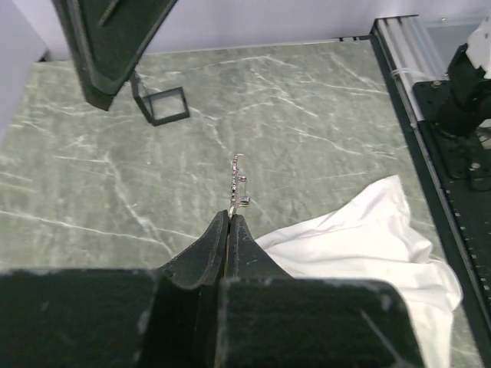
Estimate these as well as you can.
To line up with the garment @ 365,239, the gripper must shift right.
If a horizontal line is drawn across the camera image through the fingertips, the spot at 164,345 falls below it.
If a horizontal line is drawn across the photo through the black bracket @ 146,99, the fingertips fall below it.
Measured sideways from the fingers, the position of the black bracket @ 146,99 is 0.17 meters to the left.
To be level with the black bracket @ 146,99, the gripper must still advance 0.37 meters.
